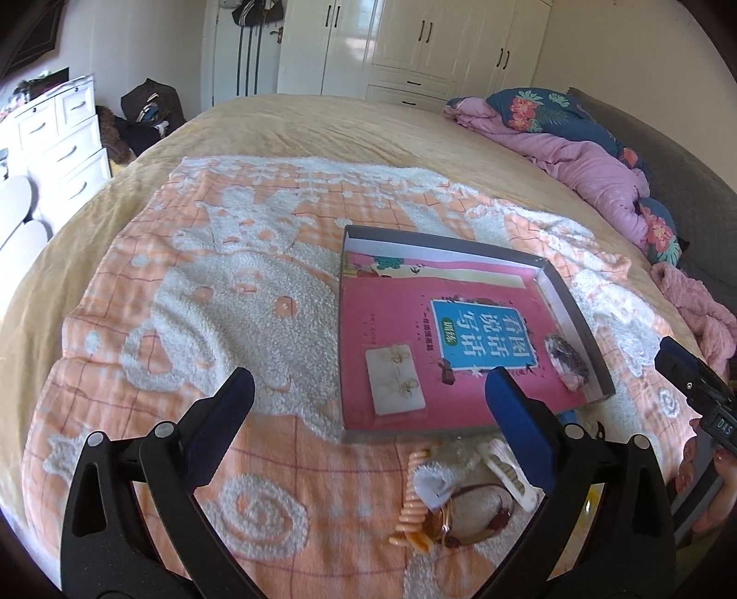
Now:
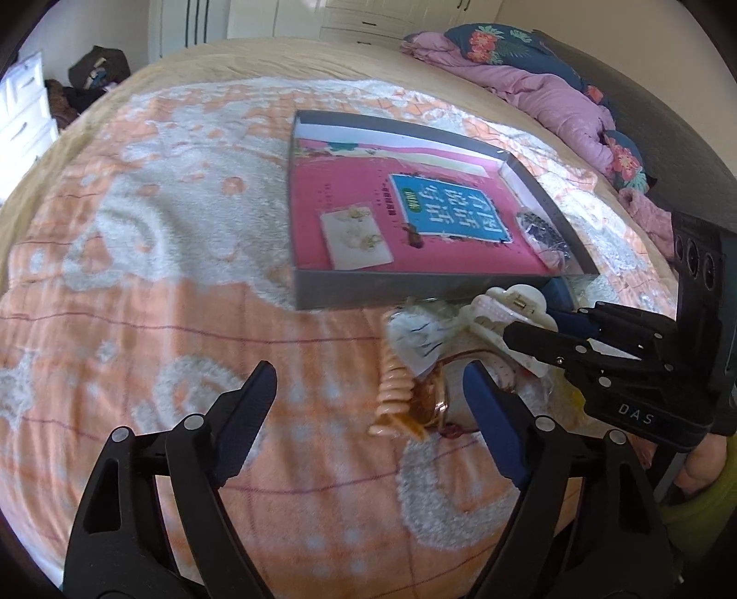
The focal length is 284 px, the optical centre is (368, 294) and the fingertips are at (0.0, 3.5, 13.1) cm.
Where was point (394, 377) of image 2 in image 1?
[412, 506]
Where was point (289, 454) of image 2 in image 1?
[326, 551]
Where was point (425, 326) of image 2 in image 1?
[442, 476]
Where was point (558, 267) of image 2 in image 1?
[577, 389]
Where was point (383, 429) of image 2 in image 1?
[399, 541]
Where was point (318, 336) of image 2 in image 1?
[357, 468]
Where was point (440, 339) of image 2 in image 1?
[453, 485]
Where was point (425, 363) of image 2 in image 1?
[438, 501]
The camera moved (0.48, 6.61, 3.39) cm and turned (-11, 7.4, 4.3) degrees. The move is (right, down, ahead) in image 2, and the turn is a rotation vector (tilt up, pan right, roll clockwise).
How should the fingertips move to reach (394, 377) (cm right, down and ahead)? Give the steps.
In image 1: (412, 506)
Lens distortion: too large to triangulate
Depth by eye ≈ 14.4 cm
Right of the camera = (x - centre x) * depth / focal length = (394 - 368) * 14.4 / 284 = 1.3 cm
Down from the camera = (y - centre y) * depth / focal length = (377 - 294) * 14.4 / 284 = 4.2 cm
Offset = (right, down, depth) - fingertips = (1.3, 4.2, 14.4) - (0.0, 3.5, 13.1) = (1.3, 0.7, 1.3) cm
Would the fingertips close on that exact spot? maybe
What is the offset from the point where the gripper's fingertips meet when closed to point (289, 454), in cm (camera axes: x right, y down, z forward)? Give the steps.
In image 1: (326, 551)
Lens distortion: too large to triangulate
Depth by eye ≈ 12.0 cm
Right of the camera ≈ -3.9 cm
Down from the camera ≈ 7.9 cm
Offset = (right, down, depth) - fingertips = (-3.9, 7.9, 12.0) - (0.0, 3.5, 13.1) = (-3.9, 4.4, -1.1) cm
Would the fingertips close on that exact spot? no
